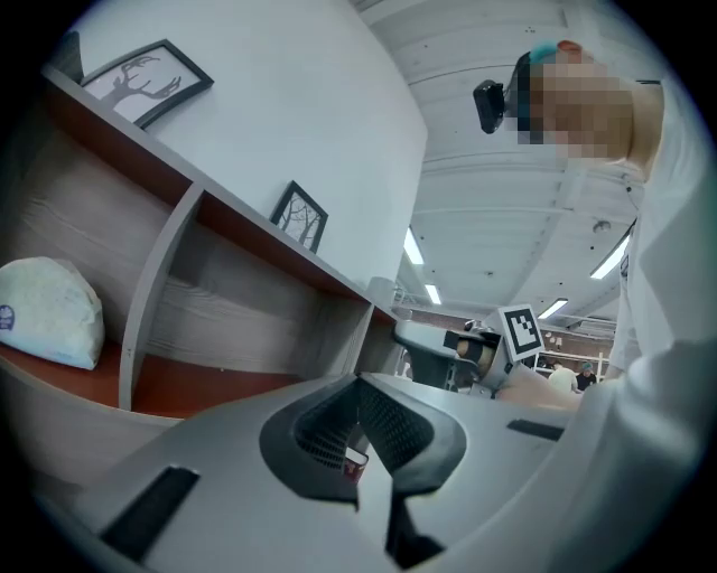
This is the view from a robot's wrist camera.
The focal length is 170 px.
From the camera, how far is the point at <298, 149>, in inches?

approx. 11.5 in

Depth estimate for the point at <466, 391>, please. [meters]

approx. 0.159 m

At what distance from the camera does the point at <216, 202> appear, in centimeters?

approx. 11.8 cm

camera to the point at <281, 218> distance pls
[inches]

approx. 10.7 in

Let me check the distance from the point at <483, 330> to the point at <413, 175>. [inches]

approx. 38.6 in

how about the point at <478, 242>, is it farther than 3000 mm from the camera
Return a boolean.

false

